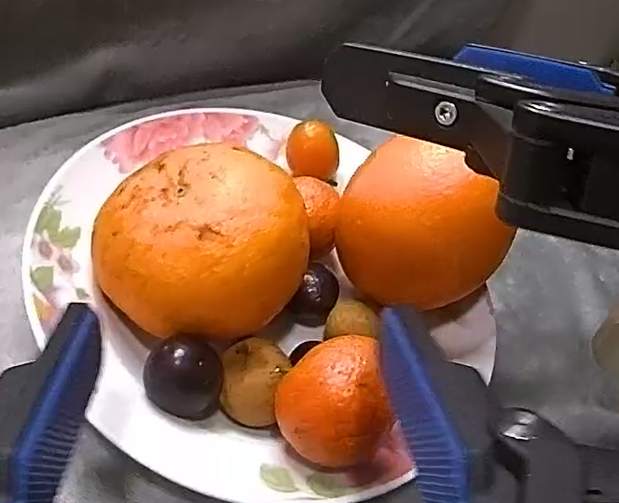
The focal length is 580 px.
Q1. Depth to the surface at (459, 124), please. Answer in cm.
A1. 11.6 cm

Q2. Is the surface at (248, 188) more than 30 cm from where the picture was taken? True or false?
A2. false

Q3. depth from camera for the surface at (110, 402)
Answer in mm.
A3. 157 mm

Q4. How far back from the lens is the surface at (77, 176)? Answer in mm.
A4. 205 mm

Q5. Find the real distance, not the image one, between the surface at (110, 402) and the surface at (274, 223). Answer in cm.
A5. 7.3 cm

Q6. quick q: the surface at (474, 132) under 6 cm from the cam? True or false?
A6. false

